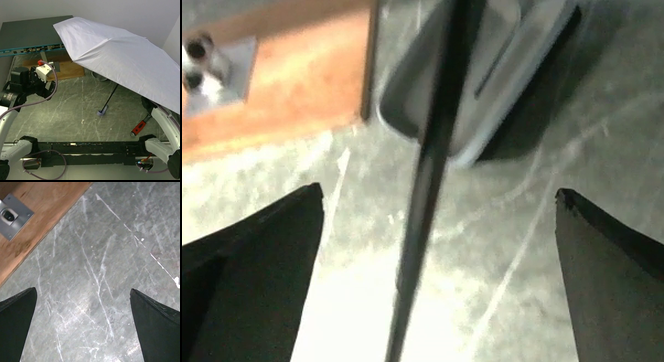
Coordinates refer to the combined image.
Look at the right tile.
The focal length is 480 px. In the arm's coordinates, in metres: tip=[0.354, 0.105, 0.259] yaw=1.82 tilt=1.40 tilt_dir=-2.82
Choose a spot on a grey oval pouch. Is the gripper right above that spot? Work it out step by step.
Grey oval pouch: pixel (497, 62)
Spot straight below the gripper: (579, 317)
Offset right in the image ≈ -0.046 m
Offset up in the image ≈ 0.232 m
Image right, in the arm's axes = (cos(yaw), sin(yaw)) = (cos(1.82), sin(1.82)) = (-0.247, 0.969)
Image up, in the arm's axes = (-sin(yaw), cos(yaw)) = (-0.969, -0.247)
Move = offset right × image right + offset up × image up = -0.046 × (-0.247, 0.969) + 0.232 × (-0.969, -0.247) = (-0.213, -0.102) m
Goal = tip + move = (0.354, 0.105) + (-0.213, -0.102) = (0.141, 0.003) m
Length of the move = √((-0.213)² + (-0.102)²) = 0.236 m
Lined up (within 0.02 m)? 0.236 ≥ 0.02, so no
